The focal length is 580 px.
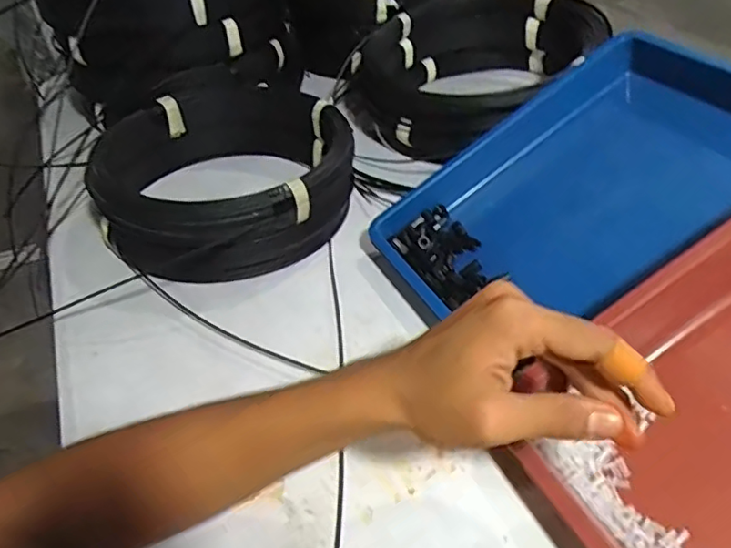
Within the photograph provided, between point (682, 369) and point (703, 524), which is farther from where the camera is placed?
point (682, 369)

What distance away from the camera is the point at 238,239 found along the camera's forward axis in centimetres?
50.9

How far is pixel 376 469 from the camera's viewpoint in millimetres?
389

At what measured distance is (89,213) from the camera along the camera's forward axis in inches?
24.83

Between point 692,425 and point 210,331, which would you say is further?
point 210,331

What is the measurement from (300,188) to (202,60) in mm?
292

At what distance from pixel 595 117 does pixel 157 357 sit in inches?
18.28

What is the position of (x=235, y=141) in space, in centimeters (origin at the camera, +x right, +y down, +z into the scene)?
(-16.3, -16.6, 71.9)

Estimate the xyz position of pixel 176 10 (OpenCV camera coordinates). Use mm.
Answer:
(-214, -297, 645)

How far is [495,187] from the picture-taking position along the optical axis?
1.865 feet

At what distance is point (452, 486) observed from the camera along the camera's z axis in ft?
1.255

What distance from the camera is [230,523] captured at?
37.0 centimetres

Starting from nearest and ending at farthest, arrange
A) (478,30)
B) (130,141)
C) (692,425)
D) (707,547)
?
(707,547), (692,425), (130,141), (478,30)

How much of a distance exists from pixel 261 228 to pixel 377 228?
0.111m

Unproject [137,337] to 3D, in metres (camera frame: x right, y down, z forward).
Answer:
(-0.196, 0.054, 0.490)

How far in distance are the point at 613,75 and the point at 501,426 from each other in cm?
43.4

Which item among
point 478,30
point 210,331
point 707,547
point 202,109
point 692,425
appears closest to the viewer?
point 707,547

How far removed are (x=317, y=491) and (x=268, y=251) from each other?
234mm

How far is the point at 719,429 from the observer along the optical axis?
1.221 feet

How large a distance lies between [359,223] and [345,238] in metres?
0.027

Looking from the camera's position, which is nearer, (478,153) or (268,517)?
(268,517)

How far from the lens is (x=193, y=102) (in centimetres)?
70.1

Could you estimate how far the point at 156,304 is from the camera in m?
0.517
